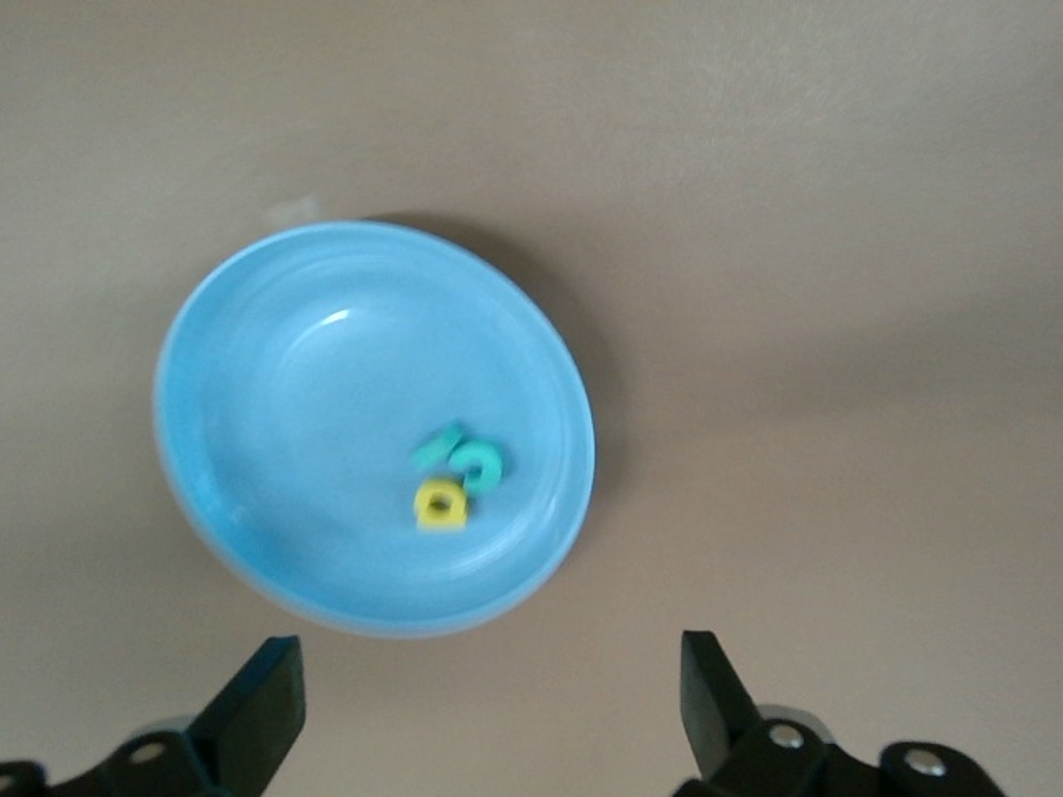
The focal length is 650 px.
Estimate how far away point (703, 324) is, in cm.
27.8
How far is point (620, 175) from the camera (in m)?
0.259
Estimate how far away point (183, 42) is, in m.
0.255
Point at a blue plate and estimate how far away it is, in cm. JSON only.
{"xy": [338, 341], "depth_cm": 28.6}
